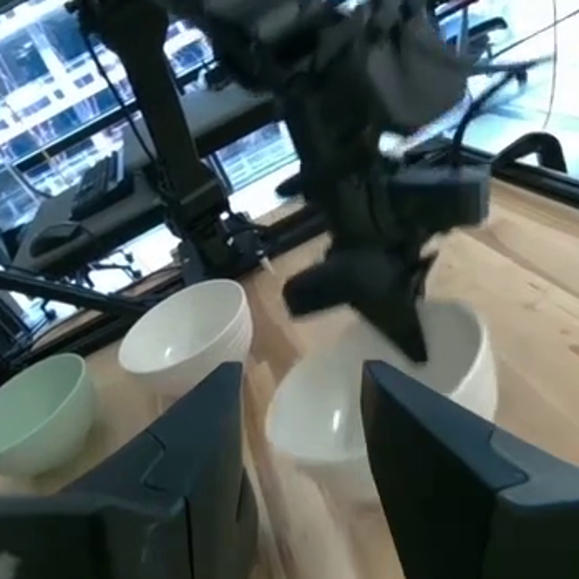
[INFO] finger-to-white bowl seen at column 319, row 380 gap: 30 cm
